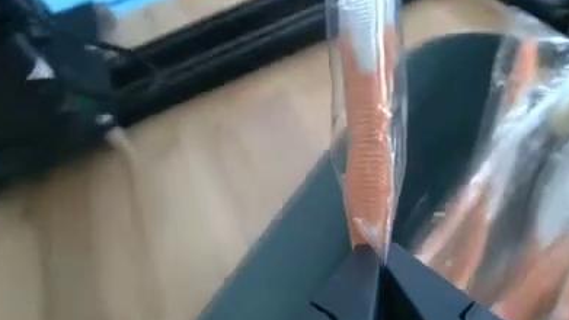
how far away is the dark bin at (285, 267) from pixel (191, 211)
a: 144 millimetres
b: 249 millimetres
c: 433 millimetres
a
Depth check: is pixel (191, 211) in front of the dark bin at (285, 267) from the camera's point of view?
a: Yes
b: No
b
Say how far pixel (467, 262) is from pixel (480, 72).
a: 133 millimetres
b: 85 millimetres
b
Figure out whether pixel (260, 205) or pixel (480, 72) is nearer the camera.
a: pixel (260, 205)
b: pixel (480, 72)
b
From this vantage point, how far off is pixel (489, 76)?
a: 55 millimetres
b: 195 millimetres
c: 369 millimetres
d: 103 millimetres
b
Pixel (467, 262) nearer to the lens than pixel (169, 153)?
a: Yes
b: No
a
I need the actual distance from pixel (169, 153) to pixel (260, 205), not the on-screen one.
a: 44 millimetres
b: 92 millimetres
b
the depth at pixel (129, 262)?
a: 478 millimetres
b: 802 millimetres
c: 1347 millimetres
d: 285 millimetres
d
